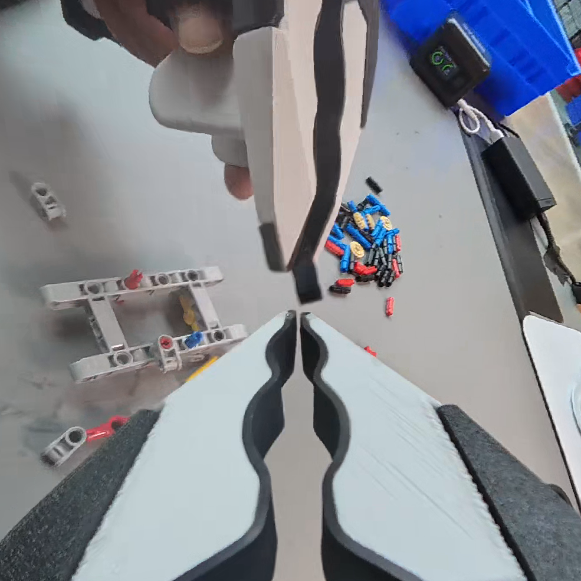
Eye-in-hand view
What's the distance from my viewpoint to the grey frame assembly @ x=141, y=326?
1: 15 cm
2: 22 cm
2
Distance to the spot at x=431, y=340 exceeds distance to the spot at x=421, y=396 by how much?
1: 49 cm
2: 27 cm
2
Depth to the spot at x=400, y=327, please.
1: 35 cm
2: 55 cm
1
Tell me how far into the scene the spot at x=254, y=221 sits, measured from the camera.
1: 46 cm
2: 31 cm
2
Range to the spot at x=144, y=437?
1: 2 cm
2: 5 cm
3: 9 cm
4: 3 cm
3
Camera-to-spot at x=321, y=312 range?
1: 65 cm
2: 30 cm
2
